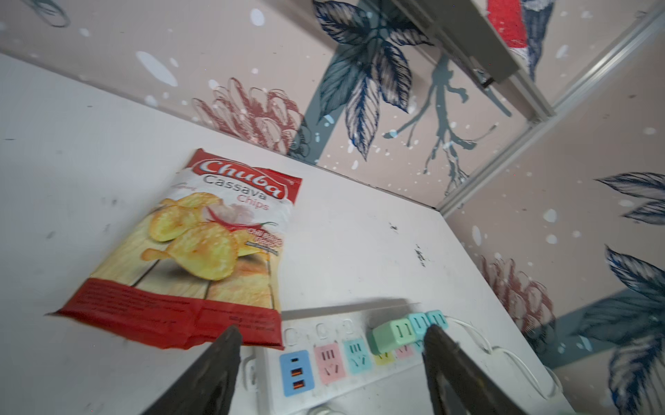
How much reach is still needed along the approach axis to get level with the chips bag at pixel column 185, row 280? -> 11.6 centimetres
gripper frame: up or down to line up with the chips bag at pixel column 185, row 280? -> Down
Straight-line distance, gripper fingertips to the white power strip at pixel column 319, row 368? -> 19.7 centimetres
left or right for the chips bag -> Left
